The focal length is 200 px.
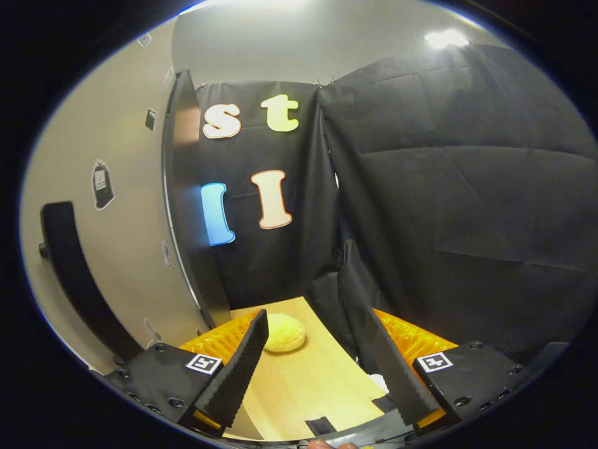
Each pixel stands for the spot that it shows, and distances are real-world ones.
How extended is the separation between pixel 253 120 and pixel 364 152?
588 millimetres

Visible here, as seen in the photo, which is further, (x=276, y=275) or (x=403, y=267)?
(x=276, y=275)

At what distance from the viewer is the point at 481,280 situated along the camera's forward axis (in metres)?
0.406

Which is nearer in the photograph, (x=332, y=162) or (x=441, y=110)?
(x=441, y=110)

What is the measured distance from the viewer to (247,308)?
909 mm

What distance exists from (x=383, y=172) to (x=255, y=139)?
0.635m

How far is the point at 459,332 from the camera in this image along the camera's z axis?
0.448 meters

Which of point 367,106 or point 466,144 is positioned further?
point 367,106

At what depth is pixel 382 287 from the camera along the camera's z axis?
0.867 m

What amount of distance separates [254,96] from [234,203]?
689mm

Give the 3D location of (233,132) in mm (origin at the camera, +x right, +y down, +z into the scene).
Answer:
(-331, -509, 851)

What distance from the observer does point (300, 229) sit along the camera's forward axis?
40.96 inches

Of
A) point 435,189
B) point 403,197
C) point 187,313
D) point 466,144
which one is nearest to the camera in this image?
point 187,313

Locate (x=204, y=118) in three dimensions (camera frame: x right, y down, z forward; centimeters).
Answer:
(-47.1, -58.0, 76.1)

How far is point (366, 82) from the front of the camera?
0.683 meters

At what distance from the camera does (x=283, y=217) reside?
3.251 ft

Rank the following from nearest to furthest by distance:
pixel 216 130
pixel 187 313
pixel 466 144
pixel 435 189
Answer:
1. pixel 187 313
2. pixel 466 144
3. pixel 435 189
4. pixel 216 130

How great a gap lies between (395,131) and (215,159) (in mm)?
783

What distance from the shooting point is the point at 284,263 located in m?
1.014

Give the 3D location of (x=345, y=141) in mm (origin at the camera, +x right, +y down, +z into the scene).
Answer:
(218, -459, 880)

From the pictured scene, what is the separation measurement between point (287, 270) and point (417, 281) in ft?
2.105

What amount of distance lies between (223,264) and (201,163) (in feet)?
1.763

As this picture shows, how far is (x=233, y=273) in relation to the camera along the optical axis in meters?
0.908
